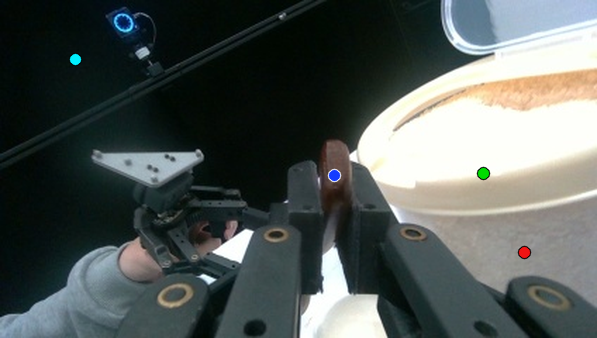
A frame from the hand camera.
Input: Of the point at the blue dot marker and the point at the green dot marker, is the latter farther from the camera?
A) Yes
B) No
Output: A
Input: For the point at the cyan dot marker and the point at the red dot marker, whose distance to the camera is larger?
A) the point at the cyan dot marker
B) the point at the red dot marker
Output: A
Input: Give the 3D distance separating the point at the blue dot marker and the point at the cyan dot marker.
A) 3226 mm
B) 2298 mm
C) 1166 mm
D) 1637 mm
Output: C
